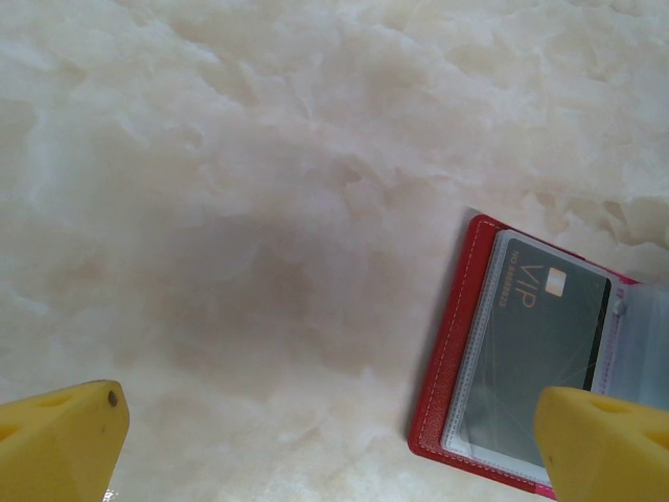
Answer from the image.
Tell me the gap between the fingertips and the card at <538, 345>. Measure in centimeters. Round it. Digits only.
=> 12
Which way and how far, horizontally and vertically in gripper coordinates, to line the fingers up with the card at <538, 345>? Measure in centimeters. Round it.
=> right by 9, then down by 4
